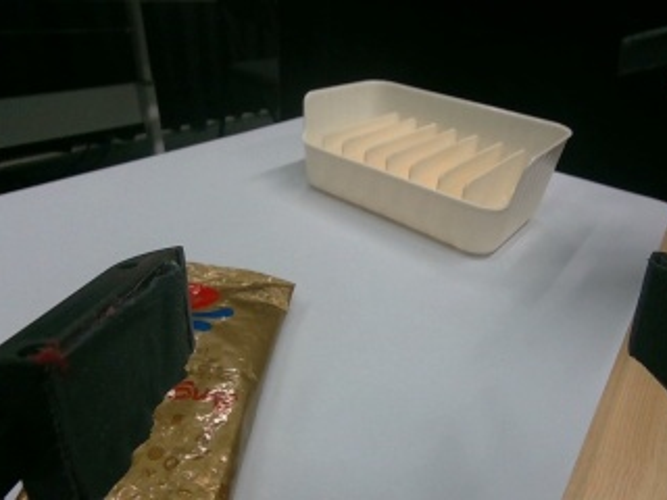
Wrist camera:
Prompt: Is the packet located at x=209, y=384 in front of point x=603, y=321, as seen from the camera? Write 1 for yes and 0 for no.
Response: 1

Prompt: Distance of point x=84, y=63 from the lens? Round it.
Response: Approx. 67 in.

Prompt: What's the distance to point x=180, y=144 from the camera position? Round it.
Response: Approx. 89 in.

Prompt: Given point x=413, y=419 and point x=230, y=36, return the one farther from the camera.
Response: Point x=230, y=36.

